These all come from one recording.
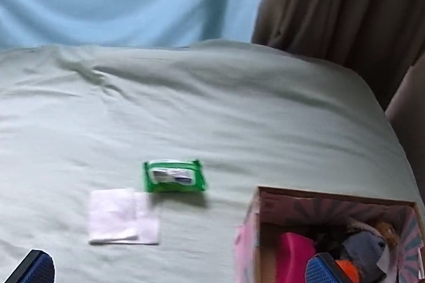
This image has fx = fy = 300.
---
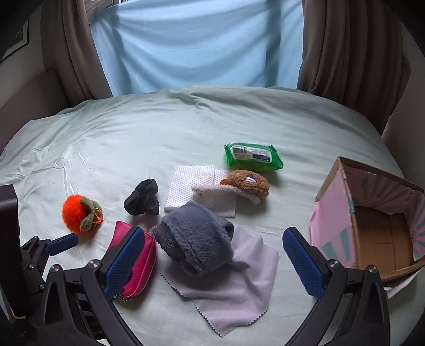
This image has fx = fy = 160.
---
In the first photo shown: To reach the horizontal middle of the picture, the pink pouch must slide left.
